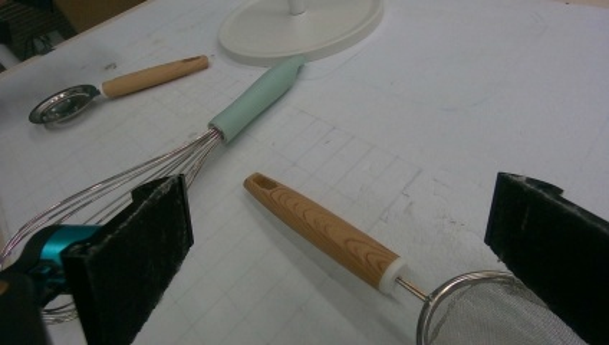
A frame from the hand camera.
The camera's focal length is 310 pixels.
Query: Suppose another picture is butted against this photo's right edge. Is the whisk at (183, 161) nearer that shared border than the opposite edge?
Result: no
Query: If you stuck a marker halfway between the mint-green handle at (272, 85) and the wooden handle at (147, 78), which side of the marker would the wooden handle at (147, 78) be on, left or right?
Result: left
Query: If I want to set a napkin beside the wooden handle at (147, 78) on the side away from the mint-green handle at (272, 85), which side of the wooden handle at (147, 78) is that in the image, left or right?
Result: left
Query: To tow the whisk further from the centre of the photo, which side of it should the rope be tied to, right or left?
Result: left
